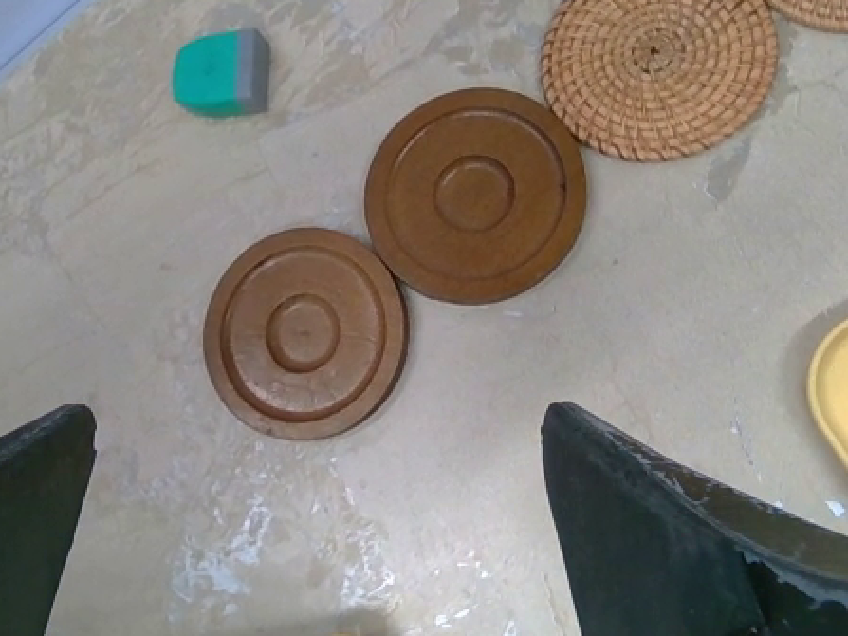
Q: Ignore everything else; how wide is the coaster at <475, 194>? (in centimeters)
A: 10.7 cm
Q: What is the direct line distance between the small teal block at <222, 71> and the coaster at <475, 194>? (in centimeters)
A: 15.7 cm
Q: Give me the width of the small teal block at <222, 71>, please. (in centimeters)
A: 5.4 cm
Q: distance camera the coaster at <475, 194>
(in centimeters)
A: 36.7 cm
